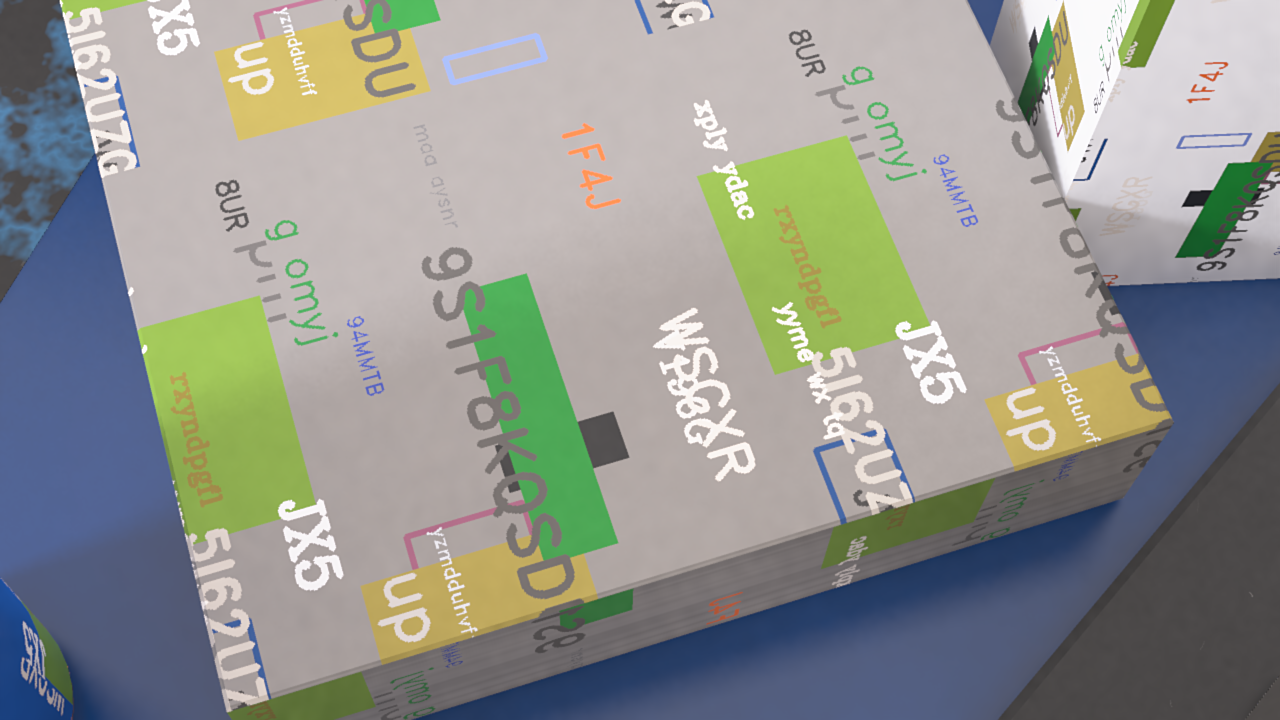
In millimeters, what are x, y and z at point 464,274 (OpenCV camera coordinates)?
(-35, -17, 375)

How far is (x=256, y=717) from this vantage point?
344 millimetres

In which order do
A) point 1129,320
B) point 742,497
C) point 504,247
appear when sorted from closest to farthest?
1. point 742,497
2. point 504,247
3. point 1129,320

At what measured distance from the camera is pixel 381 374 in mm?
365

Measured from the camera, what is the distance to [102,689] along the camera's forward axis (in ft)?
1.244

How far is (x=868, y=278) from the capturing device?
0.376 meters

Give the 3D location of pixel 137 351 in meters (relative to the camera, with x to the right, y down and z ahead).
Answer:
(-0.111, -0.002, 0.412)

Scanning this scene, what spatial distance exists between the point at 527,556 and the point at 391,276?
0.216 feet

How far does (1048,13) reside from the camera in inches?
15.43

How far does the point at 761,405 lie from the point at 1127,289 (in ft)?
0.356

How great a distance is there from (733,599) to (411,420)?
0.074m

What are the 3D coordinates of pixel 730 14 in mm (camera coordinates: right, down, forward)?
(20, -75, 403)

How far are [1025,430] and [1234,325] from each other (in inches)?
3.36

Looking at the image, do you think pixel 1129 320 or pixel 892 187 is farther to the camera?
pixel 1129 320

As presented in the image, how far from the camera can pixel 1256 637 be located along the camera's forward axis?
375 mm

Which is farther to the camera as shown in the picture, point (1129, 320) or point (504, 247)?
point (1129, 320)

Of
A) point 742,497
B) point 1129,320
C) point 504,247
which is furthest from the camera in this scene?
point 1129,320

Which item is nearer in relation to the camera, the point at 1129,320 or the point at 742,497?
the point at 742,497

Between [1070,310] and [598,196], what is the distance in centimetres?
9.8

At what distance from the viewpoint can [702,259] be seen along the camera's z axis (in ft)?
1.237

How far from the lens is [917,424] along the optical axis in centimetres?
36.2

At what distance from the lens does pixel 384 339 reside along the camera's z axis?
36.8cm

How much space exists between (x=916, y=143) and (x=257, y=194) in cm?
13.7
